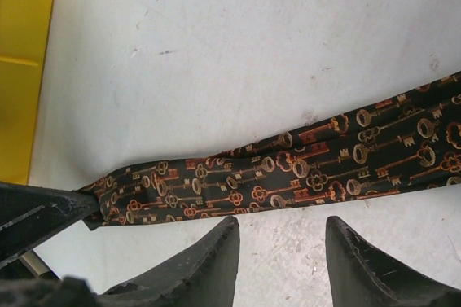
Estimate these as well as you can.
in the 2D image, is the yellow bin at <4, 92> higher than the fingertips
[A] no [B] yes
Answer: [B] yes
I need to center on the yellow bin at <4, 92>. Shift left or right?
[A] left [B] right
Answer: [A] left
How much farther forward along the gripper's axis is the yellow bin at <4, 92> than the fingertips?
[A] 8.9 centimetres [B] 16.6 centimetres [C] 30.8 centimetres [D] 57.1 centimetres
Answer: [B] 16.6 centimetres
